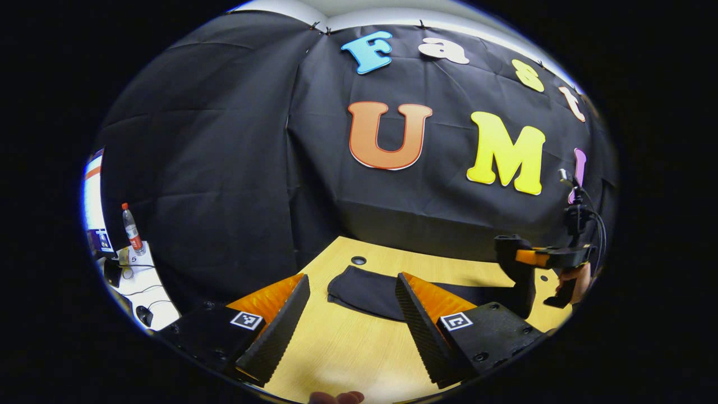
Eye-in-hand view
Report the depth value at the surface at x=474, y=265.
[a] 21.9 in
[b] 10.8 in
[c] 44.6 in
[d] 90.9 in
a
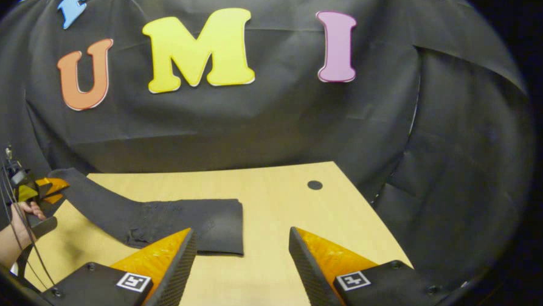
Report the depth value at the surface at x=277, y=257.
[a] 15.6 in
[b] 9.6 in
a
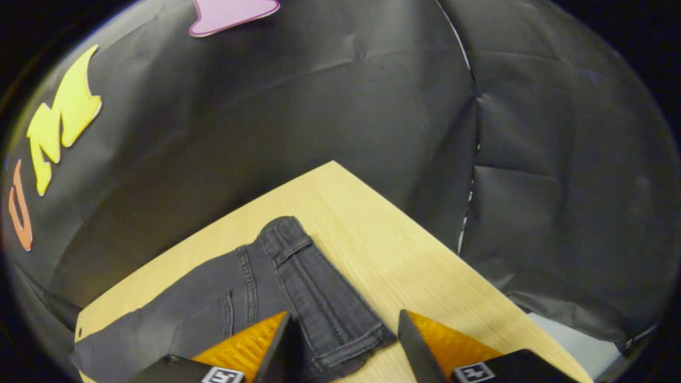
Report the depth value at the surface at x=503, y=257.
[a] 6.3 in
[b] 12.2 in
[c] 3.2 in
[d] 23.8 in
d
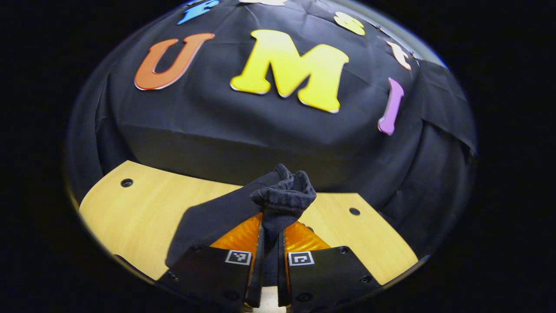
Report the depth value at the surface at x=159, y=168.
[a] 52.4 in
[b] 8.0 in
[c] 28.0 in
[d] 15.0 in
d
